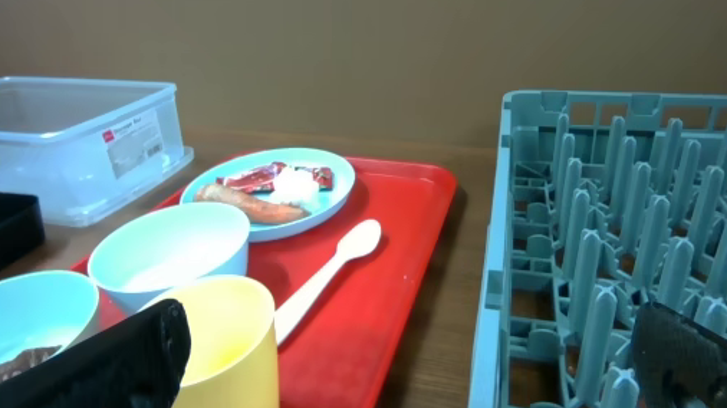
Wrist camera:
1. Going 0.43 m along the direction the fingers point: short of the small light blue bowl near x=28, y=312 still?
no
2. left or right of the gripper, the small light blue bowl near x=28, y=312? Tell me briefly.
Left, I think.
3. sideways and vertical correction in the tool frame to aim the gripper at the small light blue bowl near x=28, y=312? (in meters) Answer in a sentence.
Move 0.281 m to the left and 0.175 m down.
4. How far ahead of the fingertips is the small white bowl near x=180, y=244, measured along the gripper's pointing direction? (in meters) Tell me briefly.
Still 0.267 m.
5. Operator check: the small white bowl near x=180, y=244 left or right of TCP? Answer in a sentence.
I'd say left.
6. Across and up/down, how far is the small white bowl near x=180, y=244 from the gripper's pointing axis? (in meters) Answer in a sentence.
The in-plane displacement from the gripper axis to the small white bowl near x=180, y=244 amounts to 0.206 m to the left and 0.174 m down.
